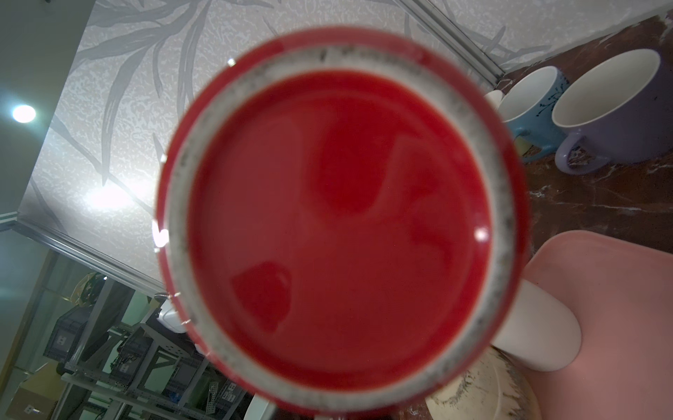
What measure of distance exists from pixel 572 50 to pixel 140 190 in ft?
3.407

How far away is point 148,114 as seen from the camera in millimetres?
622

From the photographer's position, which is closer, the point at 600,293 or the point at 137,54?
the point at 600,293

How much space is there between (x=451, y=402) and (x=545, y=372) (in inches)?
4.55

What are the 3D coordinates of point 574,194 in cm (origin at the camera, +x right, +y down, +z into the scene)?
(33.2, -2.2, 31.9)

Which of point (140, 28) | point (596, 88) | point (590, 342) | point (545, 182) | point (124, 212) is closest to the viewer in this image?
point (590, 342)

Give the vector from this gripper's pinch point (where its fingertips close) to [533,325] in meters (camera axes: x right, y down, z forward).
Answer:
(0.201, 0.054, 0.137)

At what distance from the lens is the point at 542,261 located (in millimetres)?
305

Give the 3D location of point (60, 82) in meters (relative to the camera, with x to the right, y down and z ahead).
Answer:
(-0.668, -0.301, 0.587)

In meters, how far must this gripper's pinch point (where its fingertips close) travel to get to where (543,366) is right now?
0.287

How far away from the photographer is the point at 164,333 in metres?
0.387

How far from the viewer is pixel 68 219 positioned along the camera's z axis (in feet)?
2.171

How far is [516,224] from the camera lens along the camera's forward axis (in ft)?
0.162

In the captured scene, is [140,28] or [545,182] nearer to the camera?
[545,182]

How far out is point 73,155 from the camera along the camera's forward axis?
627mm

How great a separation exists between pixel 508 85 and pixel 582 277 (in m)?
0.490

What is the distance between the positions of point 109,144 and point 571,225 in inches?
38.25

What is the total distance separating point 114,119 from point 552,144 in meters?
0.939

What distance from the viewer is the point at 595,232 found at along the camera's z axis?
0.912 ft

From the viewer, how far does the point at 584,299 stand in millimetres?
256

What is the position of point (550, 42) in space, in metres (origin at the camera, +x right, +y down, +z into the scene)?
(0.477, -0.339, 0.507)

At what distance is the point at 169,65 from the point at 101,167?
317mm

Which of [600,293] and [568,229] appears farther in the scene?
[568,229]

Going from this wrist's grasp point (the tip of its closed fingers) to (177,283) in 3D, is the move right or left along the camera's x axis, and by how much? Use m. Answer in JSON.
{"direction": "left", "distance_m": 0.032}

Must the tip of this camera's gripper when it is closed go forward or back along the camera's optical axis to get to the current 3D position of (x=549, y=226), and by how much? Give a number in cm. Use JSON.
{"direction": "forward", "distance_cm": 23.1}

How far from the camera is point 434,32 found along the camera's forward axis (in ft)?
2.062

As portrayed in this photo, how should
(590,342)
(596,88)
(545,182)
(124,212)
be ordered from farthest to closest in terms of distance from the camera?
1. (124,212)
2. (545,182)
3. (596,88)
4. (590,342)
